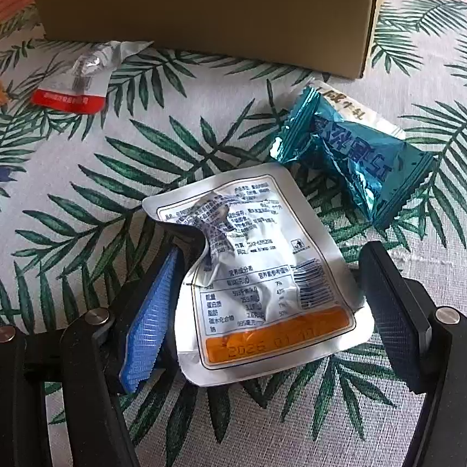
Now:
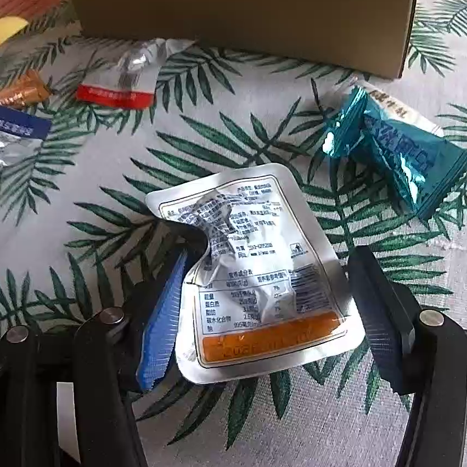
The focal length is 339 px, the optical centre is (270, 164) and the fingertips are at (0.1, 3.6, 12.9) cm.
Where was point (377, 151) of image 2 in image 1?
[328, 156]
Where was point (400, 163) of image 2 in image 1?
[354, 168]
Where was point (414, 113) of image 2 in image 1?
[372, 114]
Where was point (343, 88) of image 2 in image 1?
[299, 89]
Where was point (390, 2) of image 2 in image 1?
out of view
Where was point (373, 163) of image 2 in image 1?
[325, 168]
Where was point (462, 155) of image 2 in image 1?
[424, 158]
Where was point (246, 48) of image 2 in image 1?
[203, 50]
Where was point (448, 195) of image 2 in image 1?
[408, 201]
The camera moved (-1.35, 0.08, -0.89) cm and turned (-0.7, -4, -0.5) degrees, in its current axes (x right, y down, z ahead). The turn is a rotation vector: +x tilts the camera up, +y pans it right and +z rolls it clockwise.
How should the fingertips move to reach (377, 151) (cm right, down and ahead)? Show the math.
Same point in image 1: (328, 156)
Lens distortion: too large to triangulate
Estimated depth ≈ 14.4 cm
Right of the camera ≈ 4.7 cm
Down from the camera ≈ -0.5 cm
Offset = (right, down, depth) - fingertips = (4.7, -0.5, 14.4) - (0.1, 3.6, 12.9) = (4.6, -4.1, 1.5) cm
If I closed now, would that point be between the fingertips? no
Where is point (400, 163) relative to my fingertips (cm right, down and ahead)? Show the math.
Same point in image 1: (354, 168)
Lens distortion: too large to triangulate
Estimated depth ≈ 14.0 cm
Right of the camera ≈ 5.7 cm
Down from the camera ≈ 0.0 cm
Offset = (right, down, depth) - fingertips = (5.7, 0.0, 14.0) - (0.1, 3.6, 12.9) = (5.6, -3.6, 1.1) cm
If I closed now, would that point be between the fingertips? no
